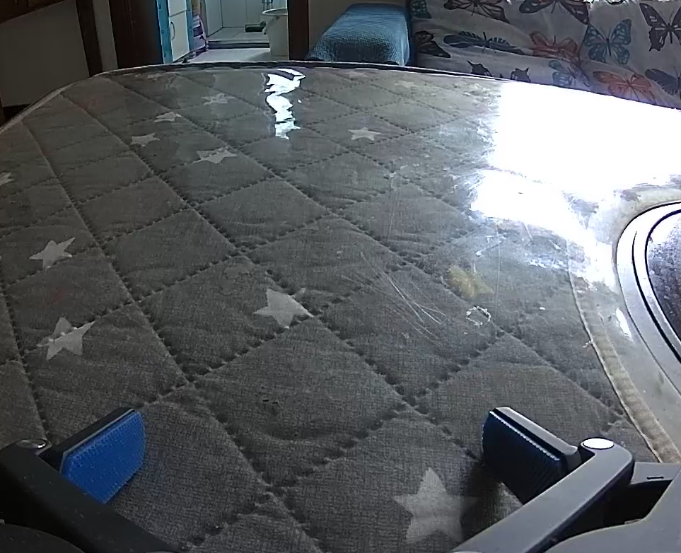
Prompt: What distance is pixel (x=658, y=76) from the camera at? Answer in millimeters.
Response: Roughly 1461 millimeters

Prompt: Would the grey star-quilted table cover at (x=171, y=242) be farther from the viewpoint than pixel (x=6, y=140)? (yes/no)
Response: No

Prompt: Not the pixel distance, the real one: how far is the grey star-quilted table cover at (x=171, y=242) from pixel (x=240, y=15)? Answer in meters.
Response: Roughly 3.939 meters

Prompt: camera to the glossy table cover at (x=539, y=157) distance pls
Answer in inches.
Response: Roughly 12.9 inches

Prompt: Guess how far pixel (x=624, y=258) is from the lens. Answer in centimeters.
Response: Roughly 23.9 centimeters

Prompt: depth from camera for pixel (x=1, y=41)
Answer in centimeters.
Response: Roughly 181.4 centimeters

